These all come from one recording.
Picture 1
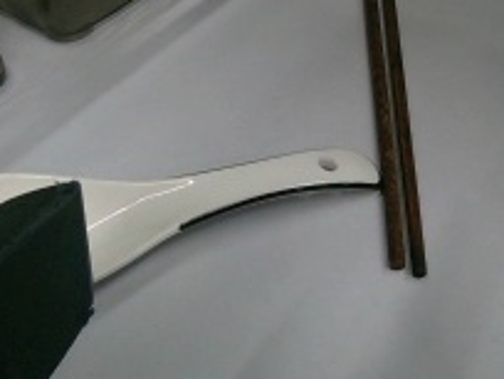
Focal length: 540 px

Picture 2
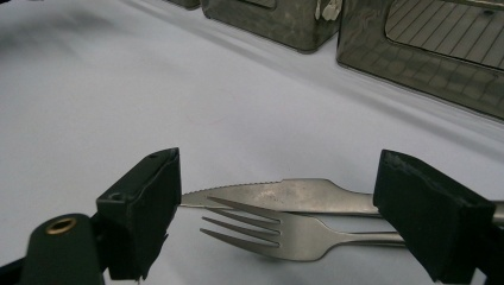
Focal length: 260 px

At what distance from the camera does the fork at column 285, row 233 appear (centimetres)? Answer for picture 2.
13.0
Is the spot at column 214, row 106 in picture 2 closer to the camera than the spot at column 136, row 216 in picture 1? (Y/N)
N
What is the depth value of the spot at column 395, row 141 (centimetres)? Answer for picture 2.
15.5
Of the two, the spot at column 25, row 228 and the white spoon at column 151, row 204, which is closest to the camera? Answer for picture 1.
spot at column 25, row 228
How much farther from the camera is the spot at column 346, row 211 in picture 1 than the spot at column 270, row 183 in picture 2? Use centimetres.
2.5
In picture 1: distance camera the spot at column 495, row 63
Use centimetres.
22.2
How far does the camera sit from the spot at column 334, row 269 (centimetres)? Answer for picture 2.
11.7
